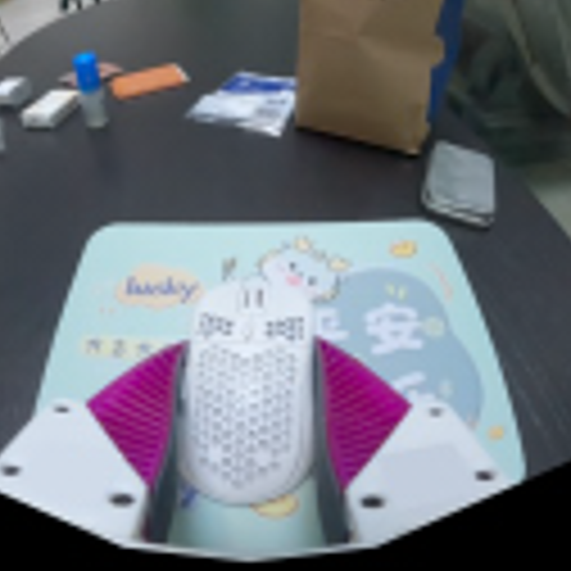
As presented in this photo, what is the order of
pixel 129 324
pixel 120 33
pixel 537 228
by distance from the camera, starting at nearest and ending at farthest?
pixel 129 324
pixel 537 228
pixel 120 33

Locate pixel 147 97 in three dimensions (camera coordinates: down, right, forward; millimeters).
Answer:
(-232, -173, 436)

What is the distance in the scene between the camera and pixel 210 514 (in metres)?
0.170

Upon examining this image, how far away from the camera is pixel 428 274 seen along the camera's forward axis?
0.905ft

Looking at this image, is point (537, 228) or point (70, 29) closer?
point (537, 228)

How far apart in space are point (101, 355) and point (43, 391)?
0.045 meters

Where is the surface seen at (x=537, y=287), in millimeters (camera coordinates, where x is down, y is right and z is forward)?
(13, 202, 273)

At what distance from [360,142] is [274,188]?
121 millimetres

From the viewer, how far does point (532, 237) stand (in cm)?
30.8

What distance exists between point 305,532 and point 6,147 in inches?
18.73

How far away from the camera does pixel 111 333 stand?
230mm

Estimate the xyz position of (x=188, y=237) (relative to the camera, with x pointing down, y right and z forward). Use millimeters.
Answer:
(-34, -71, 283)

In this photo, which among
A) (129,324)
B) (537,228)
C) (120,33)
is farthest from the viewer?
(120,33)

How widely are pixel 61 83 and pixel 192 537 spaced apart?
1.977ft

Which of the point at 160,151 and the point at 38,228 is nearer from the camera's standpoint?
the point at 38,228

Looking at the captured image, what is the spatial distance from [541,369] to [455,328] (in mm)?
76

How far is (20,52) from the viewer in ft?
1.965

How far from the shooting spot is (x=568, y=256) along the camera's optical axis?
0.294 m

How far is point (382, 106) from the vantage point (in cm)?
34.9

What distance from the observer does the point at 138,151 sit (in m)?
0.358

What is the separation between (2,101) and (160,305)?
0.455 meters

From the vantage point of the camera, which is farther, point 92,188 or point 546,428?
point 92,188

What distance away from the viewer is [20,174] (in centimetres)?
32.9
